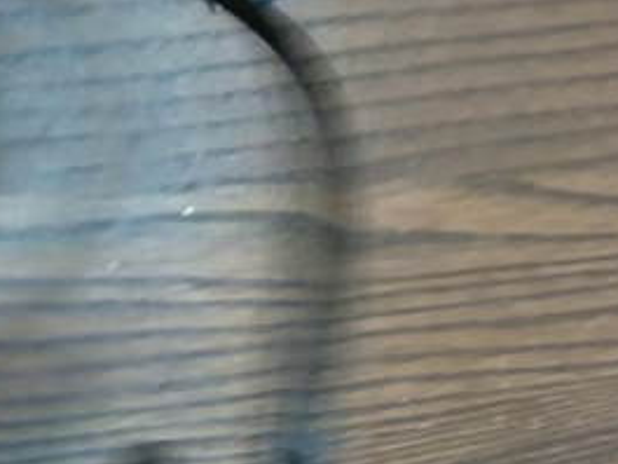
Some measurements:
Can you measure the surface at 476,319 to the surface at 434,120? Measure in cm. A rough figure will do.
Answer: approx 5 cm
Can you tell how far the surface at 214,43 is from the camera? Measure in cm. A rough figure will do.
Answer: Roughly 16 cm from the viewpoint.
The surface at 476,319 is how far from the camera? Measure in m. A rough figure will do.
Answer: Roughly 0.20 m.
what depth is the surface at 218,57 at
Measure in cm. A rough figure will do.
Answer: The surface at 218,57 sits about 16 cm away.
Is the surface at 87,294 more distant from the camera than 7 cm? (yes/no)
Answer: yes
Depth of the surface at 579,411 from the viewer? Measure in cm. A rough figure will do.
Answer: About 22 cm.
